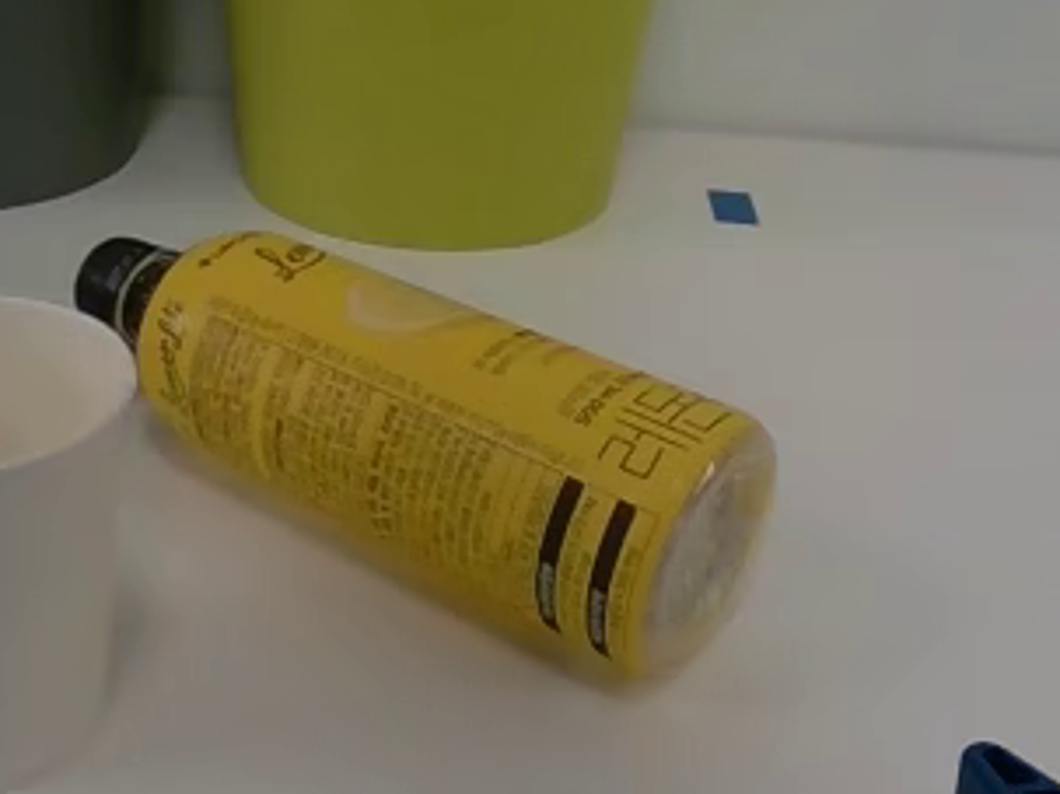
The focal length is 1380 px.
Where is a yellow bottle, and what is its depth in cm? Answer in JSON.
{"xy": [533, 487], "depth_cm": 29.8}
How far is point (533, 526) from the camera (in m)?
0.298
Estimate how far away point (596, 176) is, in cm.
56.0
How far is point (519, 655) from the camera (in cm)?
32.9
